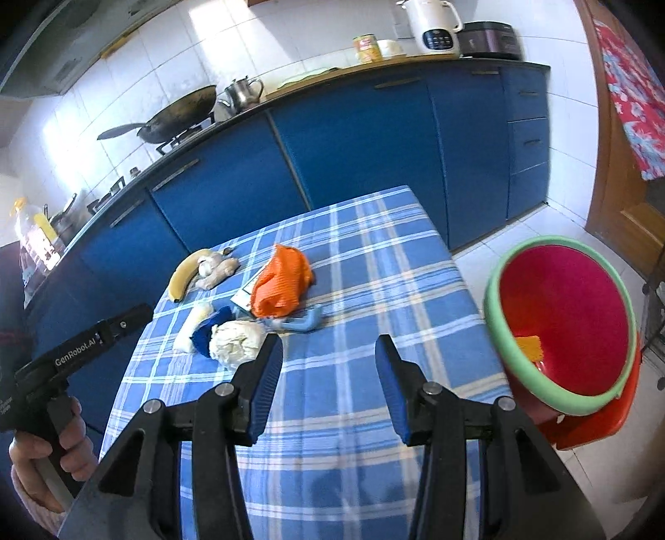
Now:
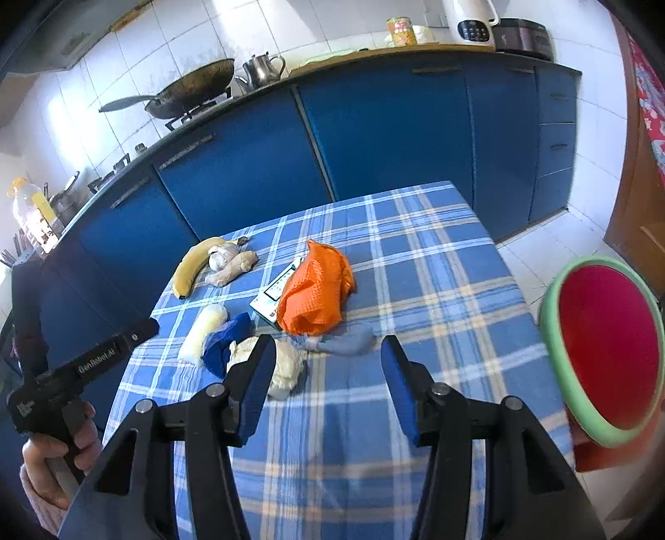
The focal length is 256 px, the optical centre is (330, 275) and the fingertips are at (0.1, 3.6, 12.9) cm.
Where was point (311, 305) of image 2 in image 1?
[273, 291]
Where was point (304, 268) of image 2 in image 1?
[269, 264]
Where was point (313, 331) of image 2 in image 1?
[277, 314]
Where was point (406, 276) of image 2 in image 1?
[357, 267]
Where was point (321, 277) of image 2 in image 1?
[281, 269]
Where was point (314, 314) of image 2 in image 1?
[275, 299]
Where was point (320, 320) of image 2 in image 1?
[280, 303]
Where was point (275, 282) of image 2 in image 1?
[251, 280]
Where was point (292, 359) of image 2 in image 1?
[259, 334]
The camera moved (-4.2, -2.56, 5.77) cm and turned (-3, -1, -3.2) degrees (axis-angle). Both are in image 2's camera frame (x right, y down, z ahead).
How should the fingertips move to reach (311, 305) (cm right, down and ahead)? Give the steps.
Match in image 1: (273, 291)
Lens distortion: small
With the camera's turn undone = (273, 291) rotated by (3, 1, 3.2) degrees = (277, 274)
Disparity in x = 277 − 311 = -34 px
Pixels from centre = 277 − 330 = -53 px
Depth = (focal length × move right − pixels from centre × move ahead) / disparity = (256 × (-4.2) − (-53) × 5.77) / (-34) = (-1075.2 − (-305.81)) / (-34) = -769.39 / (-34) = 22.6 cm
Right of the camera = (x − centre x) × depth / focal length = (311 − 330) × 22.6 / 256 = -1.7 cm
Down from the camera = (y − centre y) × depth / focal length = (305 − 275) × 22.6 / 256 = 2.6 cm
From the fingertips = (right, down, depth) − fingertips = (-1.7, 2.6, 22.6) − (0.1, 3.6, 12.9) = (-1.8, -1.0, 9.7) cm
If I closed now, would that point be between the fingertips? no
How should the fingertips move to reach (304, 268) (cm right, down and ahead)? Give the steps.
Match in image 1: (269, 264)
Lens distortion: too large to triangulate
Estimated depth ≈ 24.2 cm
Right of the camera = (x − centre x) × depth / focal length = (304 − 330) × 24.2 / 256 = -2.5 cm
Down from the camera = (y − centre y) × depth / focal length = (268 − 275) × 24.2 / 256 = -0.7 cm
From the fingertips = (right, down, depth) − fingertips = (-2.5, -0.7, 24.2) − (0.1, 3.6, 12.9) = (-2.6, -4.3, 11.3) cm
If I closed now, would that point be between the fingertips? no
